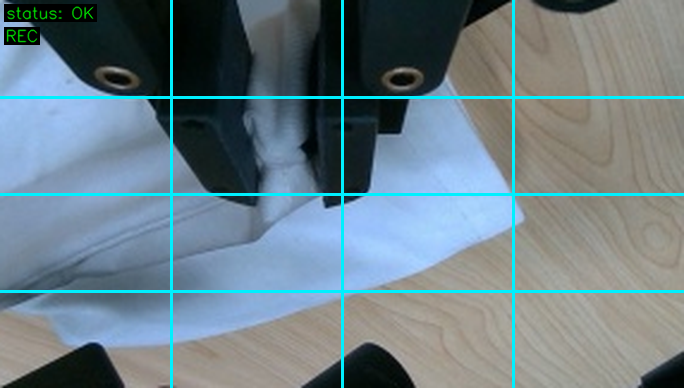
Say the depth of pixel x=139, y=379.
around 302 mm

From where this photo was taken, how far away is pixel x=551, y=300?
around 284 mm

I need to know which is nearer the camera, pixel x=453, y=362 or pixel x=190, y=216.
pixel x=190, y=216

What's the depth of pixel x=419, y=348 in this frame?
around 306 mm

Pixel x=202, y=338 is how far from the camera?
around 277 mm

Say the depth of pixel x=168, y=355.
around 288 mm

